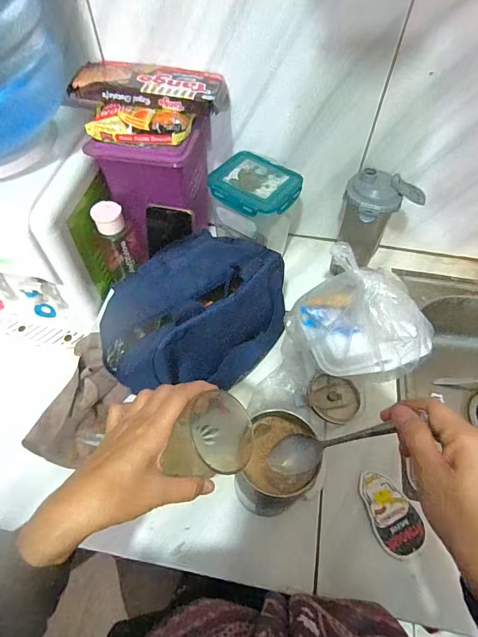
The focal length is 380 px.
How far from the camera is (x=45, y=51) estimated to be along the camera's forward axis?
0.46 meters

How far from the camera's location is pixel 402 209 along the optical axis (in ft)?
2.22

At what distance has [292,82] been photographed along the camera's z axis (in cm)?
53.6

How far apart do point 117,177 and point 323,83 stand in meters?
0.33

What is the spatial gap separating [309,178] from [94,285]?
1.363ft

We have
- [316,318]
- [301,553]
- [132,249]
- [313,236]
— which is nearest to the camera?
[301,553]

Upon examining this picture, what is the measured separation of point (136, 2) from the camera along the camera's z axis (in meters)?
0.49

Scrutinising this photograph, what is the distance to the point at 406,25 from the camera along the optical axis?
458mm

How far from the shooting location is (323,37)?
48.5 cm

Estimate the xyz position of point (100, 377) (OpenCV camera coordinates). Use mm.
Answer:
(-201, 86, 549)

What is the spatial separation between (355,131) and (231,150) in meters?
0.20

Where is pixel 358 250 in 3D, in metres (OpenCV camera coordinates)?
(0.208, -0.118, 0.661)

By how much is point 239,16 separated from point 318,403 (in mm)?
523

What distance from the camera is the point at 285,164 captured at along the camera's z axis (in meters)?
0.64

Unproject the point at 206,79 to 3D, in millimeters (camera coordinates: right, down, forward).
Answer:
(-44, -330, 523)

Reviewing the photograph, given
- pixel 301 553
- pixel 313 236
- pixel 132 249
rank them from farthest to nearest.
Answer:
pixel 313 236 > pixel 132 249 > pixel 301 553

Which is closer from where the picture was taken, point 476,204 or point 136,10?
point 136,10

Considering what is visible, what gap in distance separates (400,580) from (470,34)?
658mm

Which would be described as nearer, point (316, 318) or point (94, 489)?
point (94, 489)

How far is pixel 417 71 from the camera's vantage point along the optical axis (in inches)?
19.58

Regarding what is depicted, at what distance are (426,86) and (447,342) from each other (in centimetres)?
50.6

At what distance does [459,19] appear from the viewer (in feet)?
1.45

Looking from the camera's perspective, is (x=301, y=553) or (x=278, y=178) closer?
(x=301, y=553)
